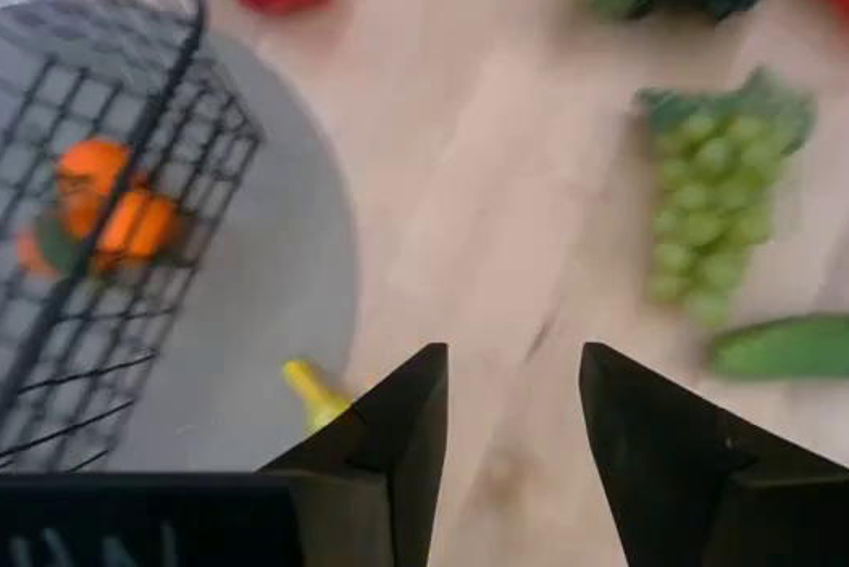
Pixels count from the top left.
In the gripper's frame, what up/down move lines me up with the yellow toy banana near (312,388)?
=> 0.100 m down
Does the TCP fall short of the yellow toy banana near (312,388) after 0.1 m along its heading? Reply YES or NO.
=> YES
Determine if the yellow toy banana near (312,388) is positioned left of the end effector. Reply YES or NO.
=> YES
